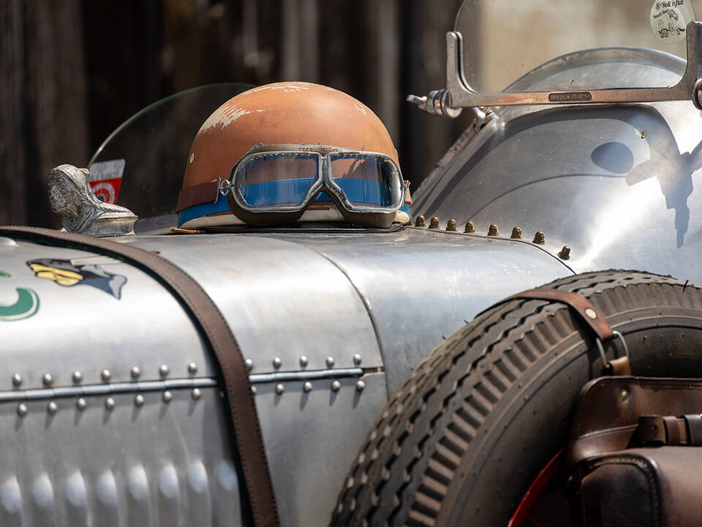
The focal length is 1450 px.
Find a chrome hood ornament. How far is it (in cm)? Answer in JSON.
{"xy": [85, 205], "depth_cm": 150.3}
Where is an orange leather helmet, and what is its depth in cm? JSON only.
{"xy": [273, 130], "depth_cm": 159.6}
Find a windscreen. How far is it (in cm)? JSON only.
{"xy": [154, 151], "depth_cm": 185.7}
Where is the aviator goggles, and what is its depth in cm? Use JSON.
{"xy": [314, 184], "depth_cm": 154.6}
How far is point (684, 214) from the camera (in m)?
1.556
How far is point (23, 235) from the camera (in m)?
1.412
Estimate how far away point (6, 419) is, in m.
1.200
